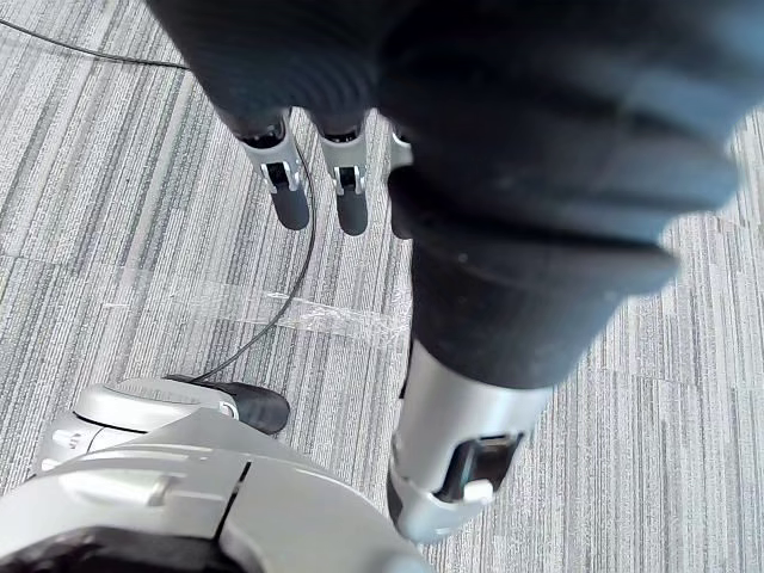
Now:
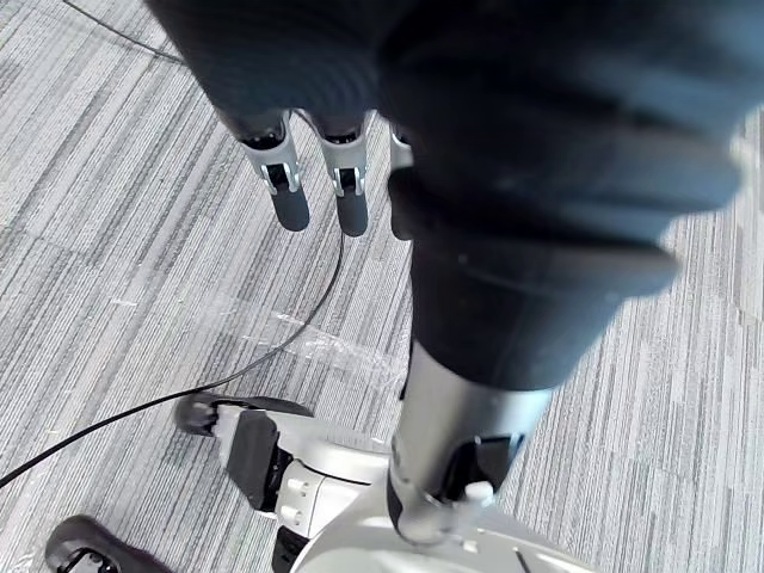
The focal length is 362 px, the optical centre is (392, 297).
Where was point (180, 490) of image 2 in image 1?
hidden
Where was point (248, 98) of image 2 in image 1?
on the gripper
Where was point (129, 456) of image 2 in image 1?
hidden
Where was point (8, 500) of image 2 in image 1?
hidden
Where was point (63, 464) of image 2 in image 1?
hidden
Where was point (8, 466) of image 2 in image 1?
hidden
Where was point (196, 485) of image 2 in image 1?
hidden
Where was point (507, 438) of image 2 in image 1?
on the gripper
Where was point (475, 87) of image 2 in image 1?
on the gripper
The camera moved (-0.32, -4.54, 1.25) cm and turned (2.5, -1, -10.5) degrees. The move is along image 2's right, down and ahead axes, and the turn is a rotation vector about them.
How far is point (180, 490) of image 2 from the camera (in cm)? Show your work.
In image 1: hidden, so can't triangulate
Depth by eye ≈ 52.5 cm
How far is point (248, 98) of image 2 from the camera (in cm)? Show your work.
In image 1: it moves with the camera, so can't triangulate
Depth by eye ≈ 6.7 cm
